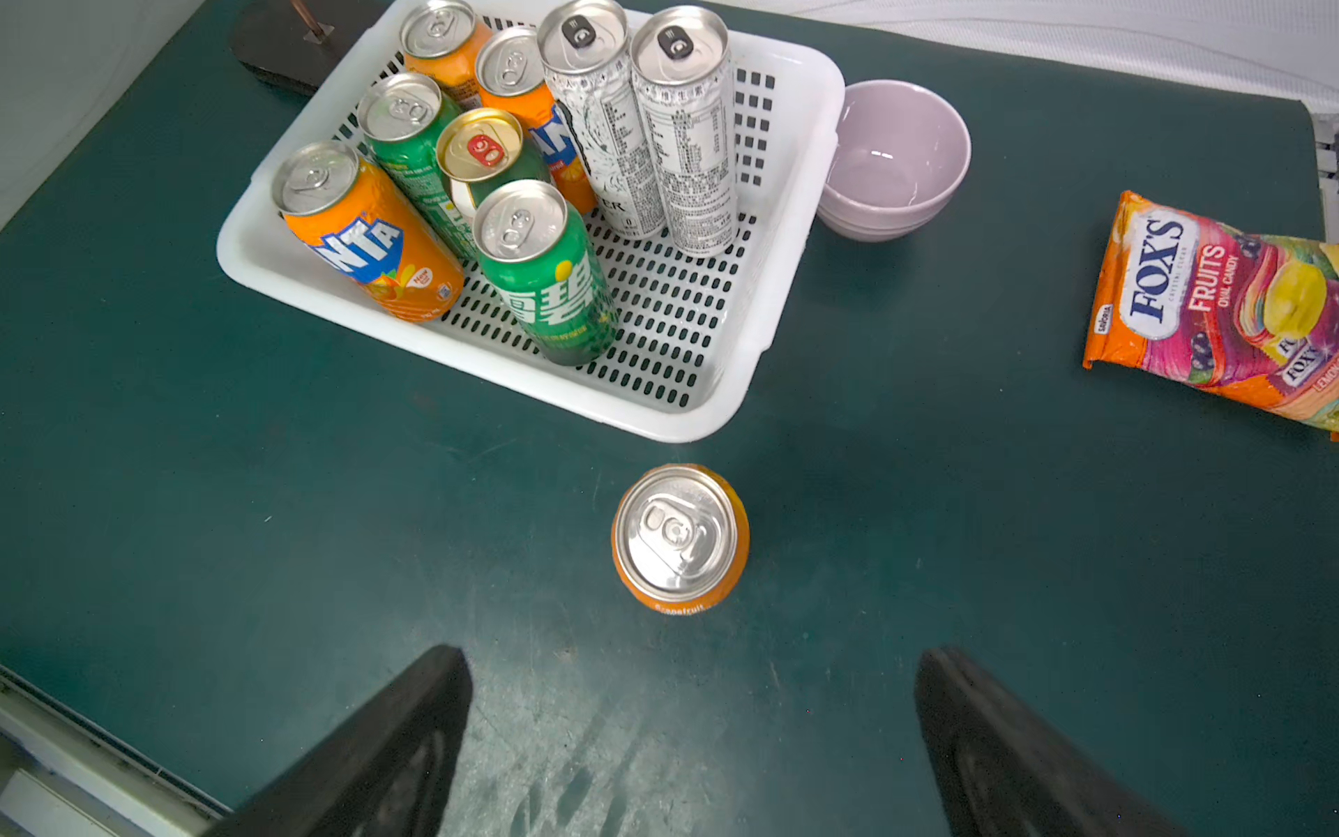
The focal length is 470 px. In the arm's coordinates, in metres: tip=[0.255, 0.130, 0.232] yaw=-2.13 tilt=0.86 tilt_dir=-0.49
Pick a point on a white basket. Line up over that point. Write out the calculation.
White basket: pixel (699, 309)
Spot straight below the gripper: (709, 638)
Error right in the picture ≈ -0.005 m
Error up in the picture ≈ 0.225 m
Picture right, in the arm's axes = (cos(yaw), sin(yaw)) = (cos(-2.13), sin(-2.13)) = (-0.531, -0.848)
Picture up, in the arm's axes = (-sin(yaw), cos(yaw)) = (0.848, -0.531)
Move = error right × picture right + error up × picture up = -0.005 × (-0.531, -0.848) + 0.225 × (0.848, -0.531) = (0.193, -0.115) m
Target = tip + move = (0.255, 0.130) + (0.193, -0.115) = (0.448, 0.015) m
Distance to move = √(0.193² + (-0.115)²) = 0.225 m
Lined up already (within 0.02 m)? 0.225 ≥ 0.02, so no
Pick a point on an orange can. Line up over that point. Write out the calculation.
Orange can: pixel (346, 210)
Spot straight below the gripper: (709, 638)
Error right in the picture ≈ -0.217 m
Error up in the picture ≈ 0.222 m
Picture right, in the arm's axes = (cos(yaw), sin(yaw)) = (cos(-2.13), sin(-2.13)) = (-0.531, -0.848)
Picture up, in the arm's axes = (-sin(yaw), cos(yaw)) = (0.848, -0.531)
Move = error right × picture right + error up × picture up = -0.217 × (-0.531, -0.848) + 0.222 × (0.848, -0.531) = (0.303, 0.066) m
Target = tip + move = (0.255, 0.130) + (0.303, 0.066) = (0.558, 0.196) m
Distance to move = √(0.303² + 0.066²) = 0.310 m
Lined up already (within 0.02 m)? 0.310 ≥ 0.02, so no
